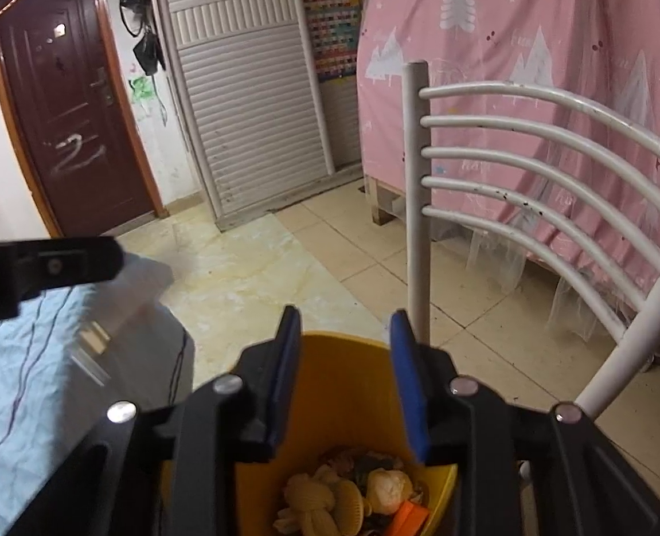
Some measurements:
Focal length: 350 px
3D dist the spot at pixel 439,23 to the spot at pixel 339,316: 1.086 m
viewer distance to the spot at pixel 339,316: 1.271 m
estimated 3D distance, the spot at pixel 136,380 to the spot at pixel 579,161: 0.996 m
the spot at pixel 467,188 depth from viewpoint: 0.351 m
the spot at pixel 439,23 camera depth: 0.918 m
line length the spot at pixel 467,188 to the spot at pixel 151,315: 0.363 m
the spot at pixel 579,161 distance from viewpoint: 0.715 m
